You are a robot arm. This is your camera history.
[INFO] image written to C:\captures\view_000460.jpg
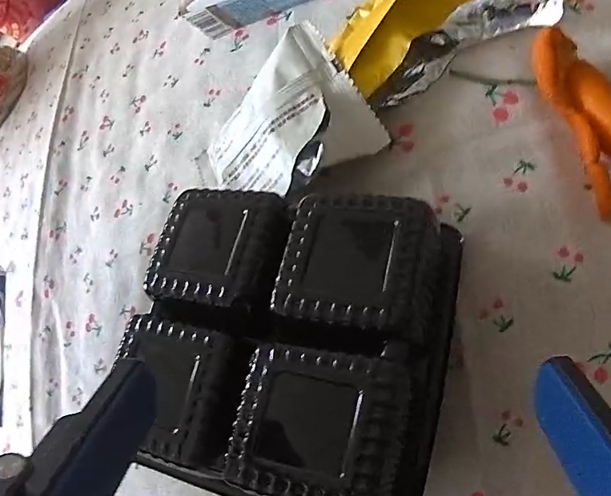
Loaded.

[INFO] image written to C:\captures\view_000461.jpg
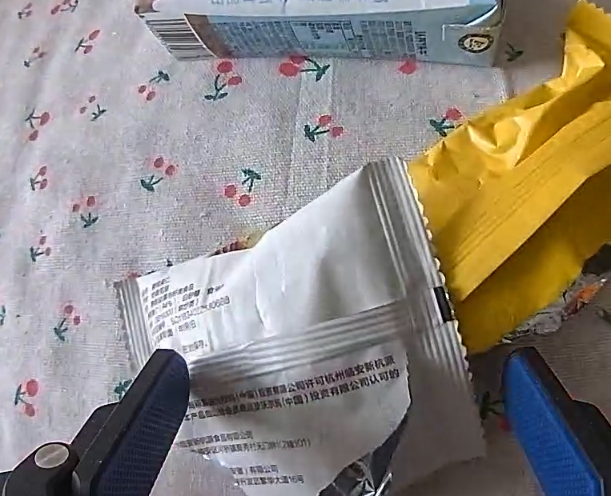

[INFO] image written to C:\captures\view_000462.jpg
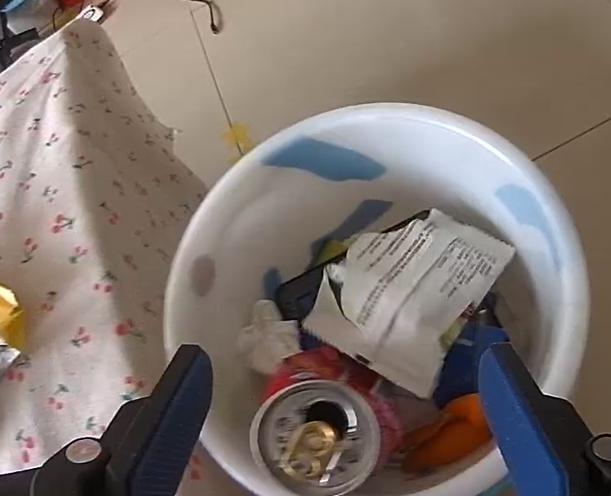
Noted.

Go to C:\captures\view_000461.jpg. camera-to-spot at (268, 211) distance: 15.0 cm
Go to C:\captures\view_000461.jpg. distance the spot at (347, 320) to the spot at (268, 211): 5.6 cm
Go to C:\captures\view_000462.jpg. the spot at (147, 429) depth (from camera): 8.2 cm
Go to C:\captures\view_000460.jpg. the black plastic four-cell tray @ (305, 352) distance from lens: 14.0 cm
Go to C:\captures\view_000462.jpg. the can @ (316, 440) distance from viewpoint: 17.6 cm
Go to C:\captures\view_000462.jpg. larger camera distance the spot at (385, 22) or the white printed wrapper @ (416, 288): The spot at (385, 22)
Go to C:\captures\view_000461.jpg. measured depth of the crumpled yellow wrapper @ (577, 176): 10.3 cm
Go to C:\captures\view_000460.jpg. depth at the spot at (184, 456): 13.6 cm
